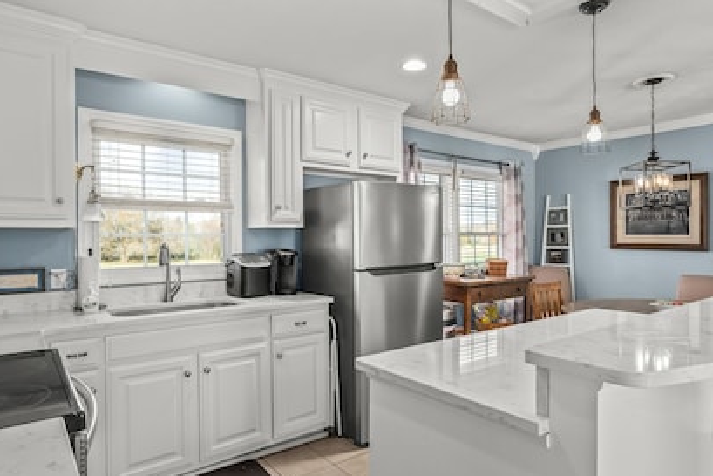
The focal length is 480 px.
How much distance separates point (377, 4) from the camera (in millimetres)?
2278

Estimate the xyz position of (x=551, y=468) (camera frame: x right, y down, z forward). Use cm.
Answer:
(42, 50, 103)

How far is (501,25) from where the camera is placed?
2495 millimetres

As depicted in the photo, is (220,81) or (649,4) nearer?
(649,4)

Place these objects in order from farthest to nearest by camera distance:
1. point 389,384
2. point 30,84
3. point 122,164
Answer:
point 122,164 → point 30,84 → point 389,384

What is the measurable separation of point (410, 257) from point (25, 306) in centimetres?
225

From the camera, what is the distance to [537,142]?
5448 millimetres

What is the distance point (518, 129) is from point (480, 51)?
7.33 ft

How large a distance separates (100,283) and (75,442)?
1.64 meters

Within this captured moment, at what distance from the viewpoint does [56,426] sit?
99 cm

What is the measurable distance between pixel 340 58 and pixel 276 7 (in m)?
0.69

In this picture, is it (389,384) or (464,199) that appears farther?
(464,199)

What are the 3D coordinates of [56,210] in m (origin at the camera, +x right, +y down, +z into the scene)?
(-1.49, -0.14, 2.36)

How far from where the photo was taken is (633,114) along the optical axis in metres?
4.30

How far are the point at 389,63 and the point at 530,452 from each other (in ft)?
8.21

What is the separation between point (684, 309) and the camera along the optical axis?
1.56 metres

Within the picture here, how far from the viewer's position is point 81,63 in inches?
100

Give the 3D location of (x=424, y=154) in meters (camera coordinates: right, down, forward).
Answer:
(0.63, -0.78, 4.47)

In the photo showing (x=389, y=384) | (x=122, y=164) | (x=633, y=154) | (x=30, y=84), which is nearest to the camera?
(x=389, y=384)

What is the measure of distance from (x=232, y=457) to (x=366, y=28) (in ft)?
8.08

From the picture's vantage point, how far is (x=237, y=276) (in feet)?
10.1

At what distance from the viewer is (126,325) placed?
227 centimetres
